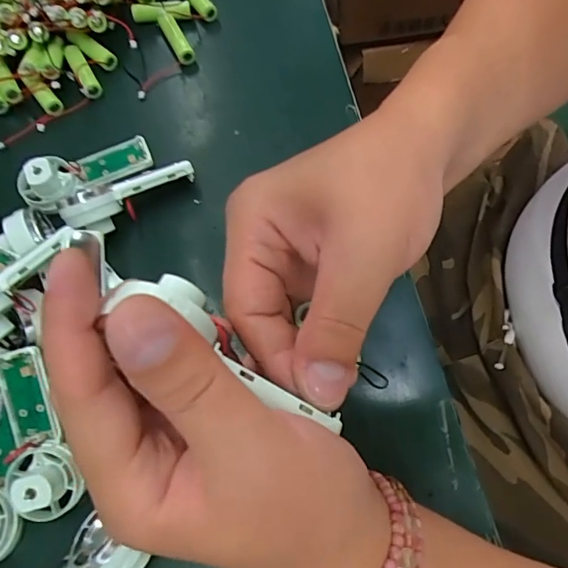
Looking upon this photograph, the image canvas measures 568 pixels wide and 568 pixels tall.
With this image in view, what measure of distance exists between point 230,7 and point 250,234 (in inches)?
13.21

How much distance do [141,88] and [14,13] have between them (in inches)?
4.32

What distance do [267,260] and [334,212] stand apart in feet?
0.104

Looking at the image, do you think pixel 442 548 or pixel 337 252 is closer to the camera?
pixel 337 252

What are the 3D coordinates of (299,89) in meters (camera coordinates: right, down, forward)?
(0.012, -0.155, 0.391)

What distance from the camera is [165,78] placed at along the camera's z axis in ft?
1.332

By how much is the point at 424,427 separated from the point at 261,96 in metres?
0.286

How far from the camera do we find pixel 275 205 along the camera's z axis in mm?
187

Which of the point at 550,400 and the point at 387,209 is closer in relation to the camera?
the point at 387,209

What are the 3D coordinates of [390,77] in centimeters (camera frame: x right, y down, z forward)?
(13.5, -26.2, 62.1)

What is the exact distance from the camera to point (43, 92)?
38.6 centimetres

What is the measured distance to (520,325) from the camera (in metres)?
0.392

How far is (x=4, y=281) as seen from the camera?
273 mm

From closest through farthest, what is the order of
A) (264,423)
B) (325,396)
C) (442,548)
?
(264,423) < (325,396) < (442,548)

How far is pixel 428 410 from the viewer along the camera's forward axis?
378mm

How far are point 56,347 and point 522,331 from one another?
1.164ft

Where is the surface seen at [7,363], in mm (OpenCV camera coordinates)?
(-155, 45, 276)

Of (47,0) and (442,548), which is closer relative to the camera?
(442,548)

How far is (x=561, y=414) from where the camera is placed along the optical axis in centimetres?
36.7

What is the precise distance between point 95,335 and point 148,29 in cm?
36.5

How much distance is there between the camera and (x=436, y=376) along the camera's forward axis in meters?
0.384

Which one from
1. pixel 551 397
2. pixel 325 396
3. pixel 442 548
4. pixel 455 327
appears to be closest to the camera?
pixel 325 396

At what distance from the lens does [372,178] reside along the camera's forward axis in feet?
0.622
